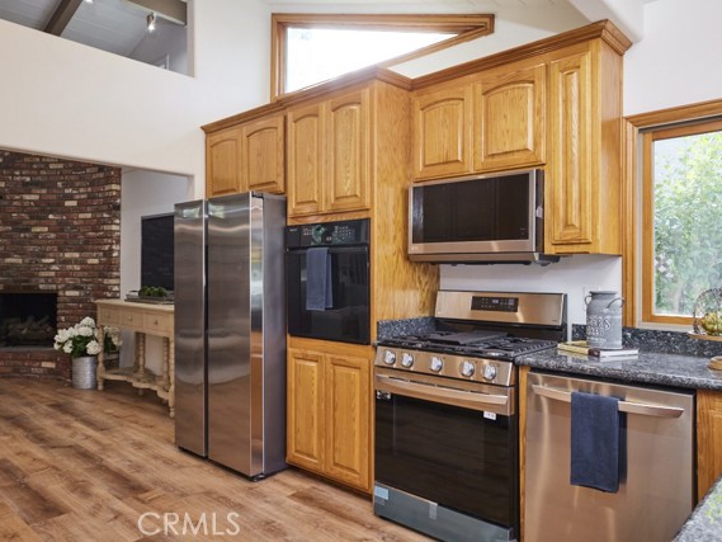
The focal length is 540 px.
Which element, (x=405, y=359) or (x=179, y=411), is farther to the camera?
(x=179, y=411)

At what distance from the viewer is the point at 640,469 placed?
202cm

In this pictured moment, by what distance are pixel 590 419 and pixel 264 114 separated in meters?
2.73

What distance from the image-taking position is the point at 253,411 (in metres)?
3.21

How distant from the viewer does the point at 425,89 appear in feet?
10.1

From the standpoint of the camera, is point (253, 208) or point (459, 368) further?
point (253, 208)

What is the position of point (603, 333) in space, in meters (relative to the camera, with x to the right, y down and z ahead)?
(1.10, 0.28, 2.47)

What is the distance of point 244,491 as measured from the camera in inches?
121

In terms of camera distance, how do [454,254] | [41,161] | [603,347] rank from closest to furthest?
[603,347] → [454,254] → [41,161]

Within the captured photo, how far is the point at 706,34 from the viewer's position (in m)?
2.48

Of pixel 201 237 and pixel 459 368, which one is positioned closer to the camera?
pixel 459 368

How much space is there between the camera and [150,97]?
3.89m

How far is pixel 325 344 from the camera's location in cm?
312

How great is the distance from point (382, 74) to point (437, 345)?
1.48m

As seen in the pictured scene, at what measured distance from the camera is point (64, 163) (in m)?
6.33

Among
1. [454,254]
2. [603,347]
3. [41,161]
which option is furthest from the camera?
[41,161]

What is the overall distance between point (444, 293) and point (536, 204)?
883 millimetres

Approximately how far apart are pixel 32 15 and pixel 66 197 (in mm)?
1985

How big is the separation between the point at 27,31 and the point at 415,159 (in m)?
2.58

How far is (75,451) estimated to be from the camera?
12.2ft

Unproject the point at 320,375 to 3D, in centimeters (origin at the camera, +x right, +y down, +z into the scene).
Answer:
(-24, 61, 314)

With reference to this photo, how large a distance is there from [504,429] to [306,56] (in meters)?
3.34

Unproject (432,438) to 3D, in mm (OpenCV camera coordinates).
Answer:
(341, 803, 2591)
